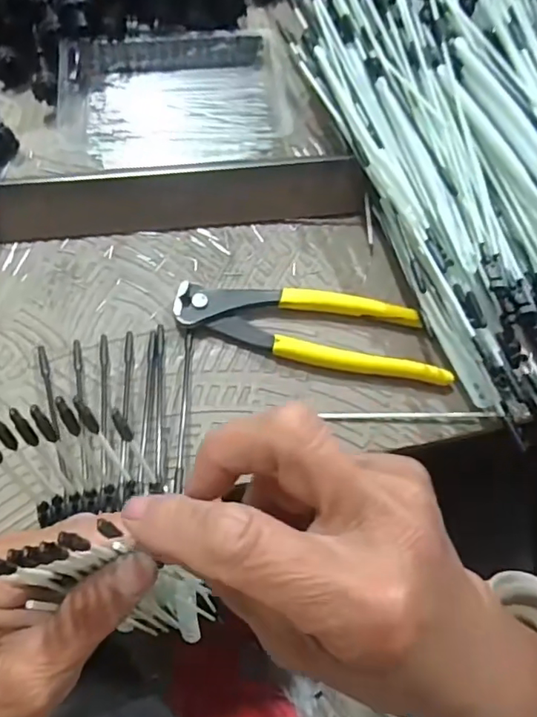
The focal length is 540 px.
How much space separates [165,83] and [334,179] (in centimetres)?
15.5

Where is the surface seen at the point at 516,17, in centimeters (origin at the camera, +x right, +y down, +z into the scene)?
(16.4, -22.6, 35.7)

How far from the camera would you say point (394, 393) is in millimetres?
328

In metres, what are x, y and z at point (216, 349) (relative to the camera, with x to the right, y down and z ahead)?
(-0.032, -0.005, 0.330)

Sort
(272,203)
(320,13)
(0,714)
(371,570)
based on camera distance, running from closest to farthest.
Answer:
1. (371,570)
2. (0,714)
3. (272,203)
4. (320,13)

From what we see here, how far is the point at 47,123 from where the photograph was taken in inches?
15.07

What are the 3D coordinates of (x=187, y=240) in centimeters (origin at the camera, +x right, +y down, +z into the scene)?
(-5.4, -7.8, 35.6)

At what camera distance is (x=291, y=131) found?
39.2 centimetres

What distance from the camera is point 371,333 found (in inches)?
13.24

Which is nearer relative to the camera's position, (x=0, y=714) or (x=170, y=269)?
(x=0, y=714)

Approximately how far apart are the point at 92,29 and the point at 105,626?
14.55 inches

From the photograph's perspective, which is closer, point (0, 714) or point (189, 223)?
point (0, 714)

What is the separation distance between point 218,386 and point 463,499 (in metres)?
0.314

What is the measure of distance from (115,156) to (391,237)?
0.197 m

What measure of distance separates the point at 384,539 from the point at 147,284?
0.248 metres

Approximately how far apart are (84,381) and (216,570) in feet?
0.692

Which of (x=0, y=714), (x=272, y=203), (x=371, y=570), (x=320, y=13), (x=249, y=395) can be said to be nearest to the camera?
(x=371, y=570)

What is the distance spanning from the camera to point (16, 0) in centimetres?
37.0

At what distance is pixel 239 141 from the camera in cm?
38.6

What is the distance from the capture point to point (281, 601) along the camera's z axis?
13.4 centimetres

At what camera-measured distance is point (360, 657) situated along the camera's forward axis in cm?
13.4

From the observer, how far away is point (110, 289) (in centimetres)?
34.2

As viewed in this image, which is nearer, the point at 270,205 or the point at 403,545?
the point at 403,545
